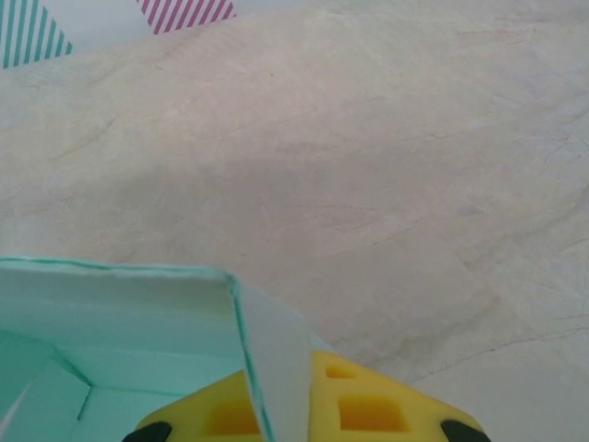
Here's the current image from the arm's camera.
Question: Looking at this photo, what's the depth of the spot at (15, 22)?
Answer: about 410 millimeters

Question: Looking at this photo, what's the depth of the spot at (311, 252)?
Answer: about 245 millimeters

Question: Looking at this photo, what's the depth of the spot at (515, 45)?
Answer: about 302 millimeters

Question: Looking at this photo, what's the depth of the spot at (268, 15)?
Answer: about 391 millimeters

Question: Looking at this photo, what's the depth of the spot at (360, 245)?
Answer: about 240 millimeters

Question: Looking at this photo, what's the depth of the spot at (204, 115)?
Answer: about 332 millimeters

